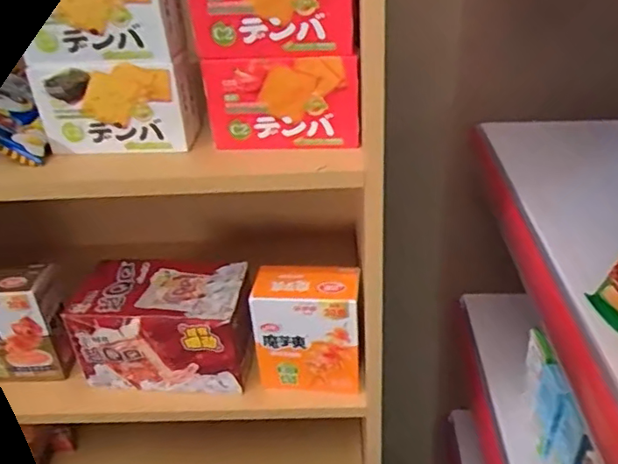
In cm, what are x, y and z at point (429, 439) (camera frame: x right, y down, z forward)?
(26.3, 45.4, 129.9)

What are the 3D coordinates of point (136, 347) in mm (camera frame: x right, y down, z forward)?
(-209, 139, 720)

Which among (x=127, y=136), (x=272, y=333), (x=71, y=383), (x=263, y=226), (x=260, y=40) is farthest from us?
(x=263, y=226)

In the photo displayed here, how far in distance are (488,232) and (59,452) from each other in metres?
0.903

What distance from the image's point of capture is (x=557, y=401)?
72.5 centimetres

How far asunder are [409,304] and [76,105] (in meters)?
0.897

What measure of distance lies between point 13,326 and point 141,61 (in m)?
0.385

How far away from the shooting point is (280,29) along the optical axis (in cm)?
53.7

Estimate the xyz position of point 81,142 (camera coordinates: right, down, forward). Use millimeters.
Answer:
(-236, -93, 616)

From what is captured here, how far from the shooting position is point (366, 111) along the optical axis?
548 millimetres

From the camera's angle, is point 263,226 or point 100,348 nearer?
point 100,348

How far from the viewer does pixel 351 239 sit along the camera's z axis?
3.320ft

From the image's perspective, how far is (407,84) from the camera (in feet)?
3.492

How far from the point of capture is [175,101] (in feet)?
1.900

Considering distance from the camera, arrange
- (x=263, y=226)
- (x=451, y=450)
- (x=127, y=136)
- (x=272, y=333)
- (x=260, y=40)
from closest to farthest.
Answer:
(x=260, y=40) < (x=127, y=136) < (x=272, y=333) < (x=263, y=226) < (x=451, y=450)

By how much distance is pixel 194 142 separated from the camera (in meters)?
0.622

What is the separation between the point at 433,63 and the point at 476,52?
0.074 metres

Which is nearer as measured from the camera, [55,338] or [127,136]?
[127,136]

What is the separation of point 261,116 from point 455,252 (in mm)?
752

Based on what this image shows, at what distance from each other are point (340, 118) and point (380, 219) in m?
0.105

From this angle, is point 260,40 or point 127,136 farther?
point 127,136

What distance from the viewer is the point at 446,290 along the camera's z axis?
126.8 cm

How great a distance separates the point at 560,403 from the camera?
28.38 inches
